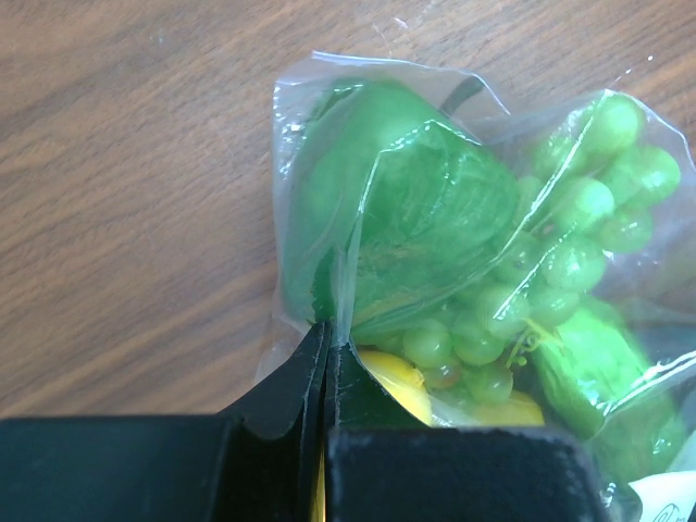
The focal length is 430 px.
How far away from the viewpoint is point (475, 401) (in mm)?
164

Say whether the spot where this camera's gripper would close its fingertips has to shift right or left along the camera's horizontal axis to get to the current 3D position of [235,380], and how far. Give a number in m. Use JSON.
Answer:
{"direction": "left", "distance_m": 0.050}

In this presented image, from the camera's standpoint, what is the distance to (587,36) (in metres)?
0.171

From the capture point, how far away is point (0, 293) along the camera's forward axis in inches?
7.42

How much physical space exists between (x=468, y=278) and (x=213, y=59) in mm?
131

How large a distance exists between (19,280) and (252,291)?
104 mm

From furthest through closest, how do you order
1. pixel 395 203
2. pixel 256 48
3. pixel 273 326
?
1. pixel 273 326
2. pixel 256 48
3. pixel 395 203

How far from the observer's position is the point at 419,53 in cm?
17.0

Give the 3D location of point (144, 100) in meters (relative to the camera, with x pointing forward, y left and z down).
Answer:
(0.170, 0.085, -0.066)

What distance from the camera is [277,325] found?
0.199 m

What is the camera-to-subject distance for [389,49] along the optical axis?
0.554 ft

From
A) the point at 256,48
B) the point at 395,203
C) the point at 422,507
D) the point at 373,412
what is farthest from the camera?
the point at 256,48

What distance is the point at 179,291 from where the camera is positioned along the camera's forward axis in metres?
0.192

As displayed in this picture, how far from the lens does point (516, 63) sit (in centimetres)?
17.2

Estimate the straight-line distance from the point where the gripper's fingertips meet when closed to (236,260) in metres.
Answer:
0.066

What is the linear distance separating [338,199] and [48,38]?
13.2cm

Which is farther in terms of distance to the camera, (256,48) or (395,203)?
(256,48)

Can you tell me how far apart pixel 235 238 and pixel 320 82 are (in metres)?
0.075

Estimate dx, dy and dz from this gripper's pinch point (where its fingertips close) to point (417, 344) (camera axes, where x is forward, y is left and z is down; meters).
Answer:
(0.008, -0.031, 0.005)

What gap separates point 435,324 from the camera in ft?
0.512

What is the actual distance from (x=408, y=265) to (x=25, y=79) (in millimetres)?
167

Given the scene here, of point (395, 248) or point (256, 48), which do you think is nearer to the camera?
point (395, 248)

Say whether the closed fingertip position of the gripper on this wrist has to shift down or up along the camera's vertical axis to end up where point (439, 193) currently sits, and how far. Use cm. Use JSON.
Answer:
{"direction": "up", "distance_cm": 4.8}

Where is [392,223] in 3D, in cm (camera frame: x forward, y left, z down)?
(14.0, -1.2, -1.4)

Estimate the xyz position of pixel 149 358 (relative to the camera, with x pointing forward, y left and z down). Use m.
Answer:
(0.201, 0.098, 0.045)
